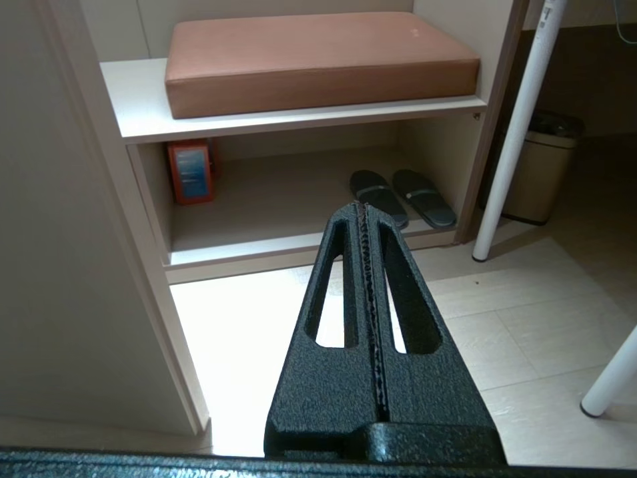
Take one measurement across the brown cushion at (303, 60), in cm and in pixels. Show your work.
Real size ≈ 69.4 cm
Edges: (166, 71), (467, 47)
Size in the image = √((467 − 166)² + (71 − 47)²) = 302 px
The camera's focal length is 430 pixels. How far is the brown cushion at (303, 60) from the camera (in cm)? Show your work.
Distance from the camera = focal length × real size / size in the image = 430 × 69.4 / 302 = 98.8 cm
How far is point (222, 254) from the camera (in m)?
1.155
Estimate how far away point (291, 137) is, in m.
1.501
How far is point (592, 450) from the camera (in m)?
0.822
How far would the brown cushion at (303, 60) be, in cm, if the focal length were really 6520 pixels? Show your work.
Distance from the camera = focal length × real size / size in the image = 6520 × 69.4 / 302 = 1498.3 cm
